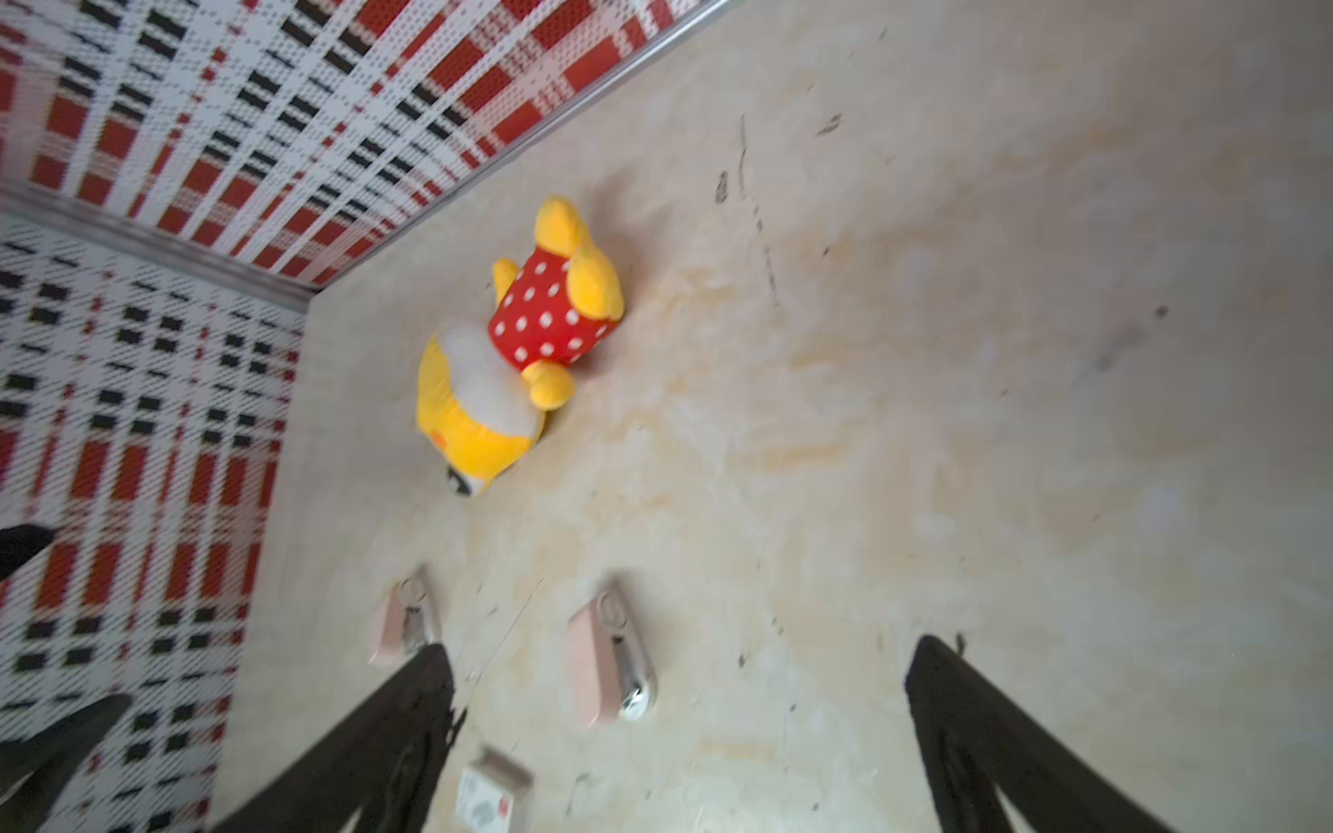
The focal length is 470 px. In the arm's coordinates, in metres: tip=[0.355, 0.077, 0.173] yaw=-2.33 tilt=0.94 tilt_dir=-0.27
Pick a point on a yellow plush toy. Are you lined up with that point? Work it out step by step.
Yellow plush toy: at (493, 377)
Spot straight below the gripper: (855, 614)
Gap right in the image ≈ -0.208 m
Gap up in the image ≈ 0.141 m
Image right, in the arm's axes = (cos(yaw), sin(yaw)) = (cos(-2.33), sin(-2.33)) = (-0.688, -0.725)
Image up, in the arm's axes = (-sin(yaw), cos(yaw)) = (0.725, -0.688)
Move = gap right × image right + gap up × image up = -0.208 × (-0.688, -0.725) + 0.141 × (0.725, -0.688) = (0.245, 0.054) m
Target = tip + move = (0.355, 0.077) + (0.245, 0.054) = (0.600, 0.131) m
Distance to move = √(0.245² + 0.054²) = 0.251 m
Lined up (within 0.02 m)? 0.251 ≥ 0.02, so no
